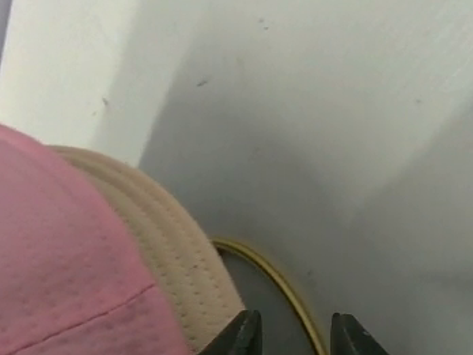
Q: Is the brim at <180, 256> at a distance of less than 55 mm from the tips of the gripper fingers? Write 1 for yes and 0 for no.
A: 1
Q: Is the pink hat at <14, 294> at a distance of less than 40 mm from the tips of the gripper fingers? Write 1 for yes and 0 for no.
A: 0
